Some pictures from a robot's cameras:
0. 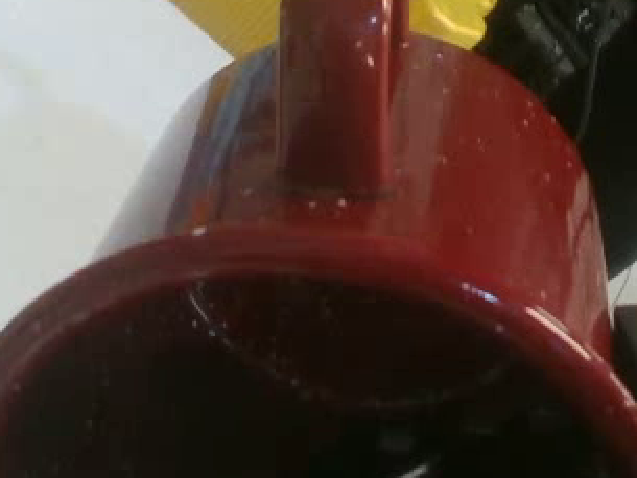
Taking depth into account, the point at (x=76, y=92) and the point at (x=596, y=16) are 154.7cm apart.
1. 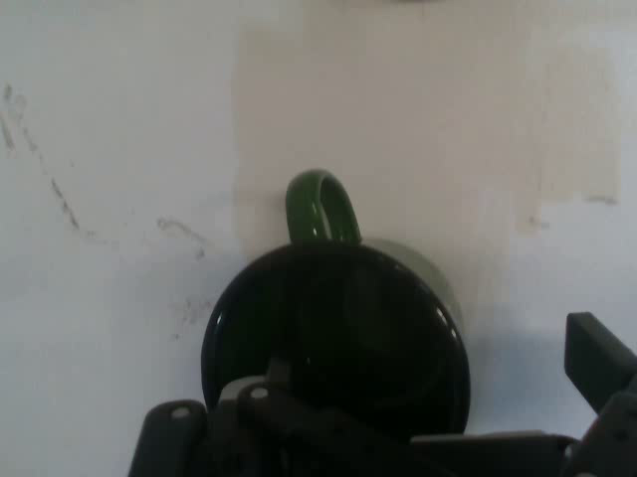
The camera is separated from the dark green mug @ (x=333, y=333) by 25.5cm.
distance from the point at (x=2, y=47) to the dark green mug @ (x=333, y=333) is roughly 22.1cm
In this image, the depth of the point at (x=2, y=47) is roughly 30.6cm.
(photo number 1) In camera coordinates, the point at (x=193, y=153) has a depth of 28.6cm.
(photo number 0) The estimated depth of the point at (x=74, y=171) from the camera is 44.9cm.
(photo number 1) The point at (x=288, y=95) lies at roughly 27.1cm from the camera.
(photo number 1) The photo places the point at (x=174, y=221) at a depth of 29.3cm.
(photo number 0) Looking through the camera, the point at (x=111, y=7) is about 51.1cm away.
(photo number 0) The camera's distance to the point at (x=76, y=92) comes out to 47.2cm.
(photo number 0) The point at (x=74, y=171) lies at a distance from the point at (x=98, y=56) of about 6.3cm.
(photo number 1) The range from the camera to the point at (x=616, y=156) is 23.9cm.
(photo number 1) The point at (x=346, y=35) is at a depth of 26.2cm.
